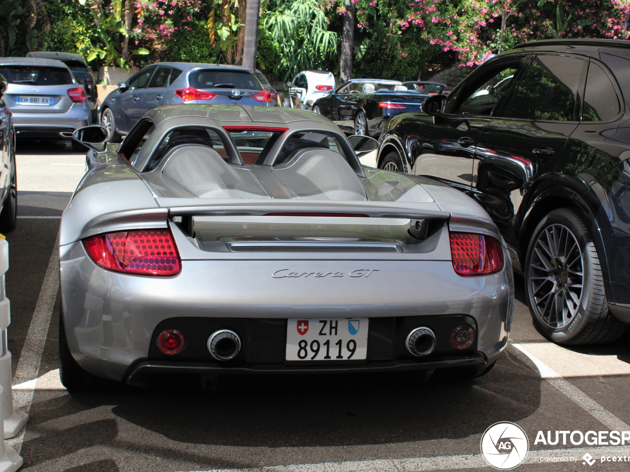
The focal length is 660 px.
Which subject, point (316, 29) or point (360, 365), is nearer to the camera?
point (360, 365)

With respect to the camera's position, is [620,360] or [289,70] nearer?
[620,360]

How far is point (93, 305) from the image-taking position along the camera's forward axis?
2310mm

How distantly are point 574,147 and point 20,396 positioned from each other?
3.00 m

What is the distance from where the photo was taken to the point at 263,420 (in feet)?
8.72

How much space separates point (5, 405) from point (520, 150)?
122 inches

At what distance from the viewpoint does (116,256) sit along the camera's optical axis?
7.64 feet

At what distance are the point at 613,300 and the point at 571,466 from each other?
1.06 m

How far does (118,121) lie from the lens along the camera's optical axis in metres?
12.1

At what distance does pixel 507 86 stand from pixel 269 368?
10.4ft

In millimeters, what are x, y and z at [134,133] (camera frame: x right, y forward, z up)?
(-1030, 3775, 583)

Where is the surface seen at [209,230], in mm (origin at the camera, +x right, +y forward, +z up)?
(-415, 2617, 20)

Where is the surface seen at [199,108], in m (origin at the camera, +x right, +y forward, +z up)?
(-0.64, 3.71, 0.71)

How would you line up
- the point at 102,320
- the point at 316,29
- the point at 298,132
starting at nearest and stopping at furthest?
1. the point at 102,320
2. the point at 298,132
3. the point at 316,29

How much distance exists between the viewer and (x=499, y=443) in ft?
8.52

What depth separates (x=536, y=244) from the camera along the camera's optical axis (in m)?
3.91

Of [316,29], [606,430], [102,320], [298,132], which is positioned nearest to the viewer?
[102,320]

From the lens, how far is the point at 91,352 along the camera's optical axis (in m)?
2.36

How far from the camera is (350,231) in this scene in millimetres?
2739

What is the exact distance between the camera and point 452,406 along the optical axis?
2.87 meters

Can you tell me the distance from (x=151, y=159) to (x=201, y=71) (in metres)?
8.00

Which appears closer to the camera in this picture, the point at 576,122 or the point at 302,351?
the point at 302,351

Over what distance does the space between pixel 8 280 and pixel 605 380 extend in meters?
3.68
